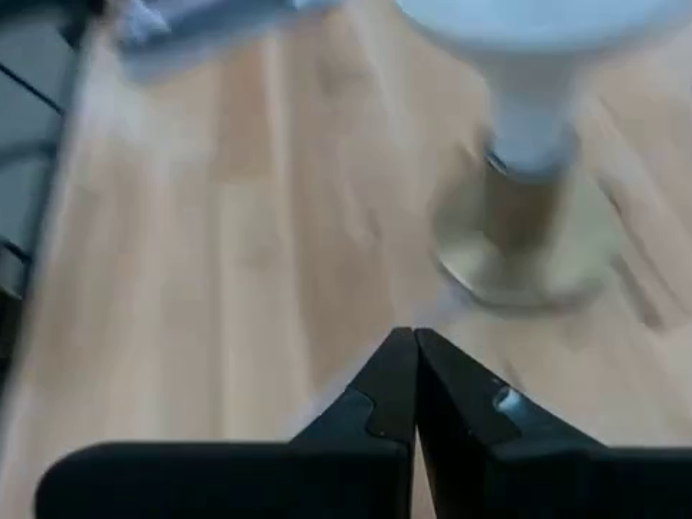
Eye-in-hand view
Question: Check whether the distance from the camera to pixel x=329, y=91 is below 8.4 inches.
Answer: no

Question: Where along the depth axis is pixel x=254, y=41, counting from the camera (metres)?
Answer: 0.424 metres

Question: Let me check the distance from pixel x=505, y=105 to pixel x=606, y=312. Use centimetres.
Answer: 12.5 centimetres

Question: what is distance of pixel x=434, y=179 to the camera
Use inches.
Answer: 11.7 inches

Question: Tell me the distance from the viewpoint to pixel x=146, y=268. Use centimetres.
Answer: 31.9 centimetres

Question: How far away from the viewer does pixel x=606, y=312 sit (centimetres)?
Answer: 22.9 centimetres

